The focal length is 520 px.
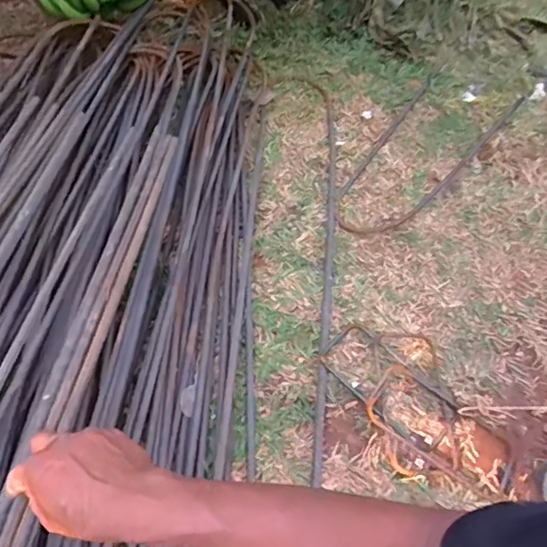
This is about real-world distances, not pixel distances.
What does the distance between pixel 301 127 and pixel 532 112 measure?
75.6 cm

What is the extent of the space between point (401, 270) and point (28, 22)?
1620 millimetres

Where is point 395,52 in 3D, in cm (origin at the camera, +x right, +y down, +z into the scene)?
(46.6, -84.8, 198.2)

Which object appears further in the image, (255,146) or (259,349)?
(255,146)

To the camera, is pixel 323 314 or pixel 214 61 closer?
pixel 323 314

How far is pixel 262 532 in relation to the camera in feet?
1.247

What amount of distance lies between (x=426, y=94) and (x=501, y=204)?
1.964 ft

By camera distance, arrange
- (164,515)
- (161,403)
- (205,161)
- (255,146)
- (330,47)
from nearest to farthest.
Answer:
(164,515) → (161,403) → (205,161) → (255,146) → (330,47)

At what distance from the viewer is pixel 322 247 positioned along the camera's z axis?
1.176 m

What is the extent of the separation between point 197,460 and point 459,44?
1972 millimetres

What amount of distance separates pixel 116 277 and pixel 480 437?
2.223 ft

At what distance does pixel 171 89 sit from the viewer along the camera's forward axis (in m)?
1.371

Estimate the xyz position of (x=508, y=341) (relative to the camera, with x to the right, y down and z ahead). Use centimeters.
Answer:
(47.3, 13.7, 104.2)

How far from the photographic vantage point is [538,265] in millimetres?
1221

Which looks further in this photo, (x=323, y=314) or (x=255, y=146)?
(x=255, y=146)

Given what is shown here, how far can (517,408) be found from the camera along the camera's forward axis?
94.2 cm

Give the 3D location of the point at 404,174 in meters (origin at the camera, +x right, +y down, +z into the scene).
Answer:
(0.357, -0.270, 1.405)

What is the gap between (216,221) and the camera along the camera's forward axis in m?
1.157

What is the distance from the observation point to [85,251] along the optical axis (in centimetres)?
90.6

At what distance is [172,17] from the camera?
183.1 cm

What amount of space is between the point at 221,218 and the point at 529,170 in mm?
907

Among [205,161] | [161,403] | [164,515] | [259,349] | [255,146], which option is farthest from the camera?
[255,146]

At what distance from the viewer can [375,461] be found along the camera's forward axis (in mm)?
864
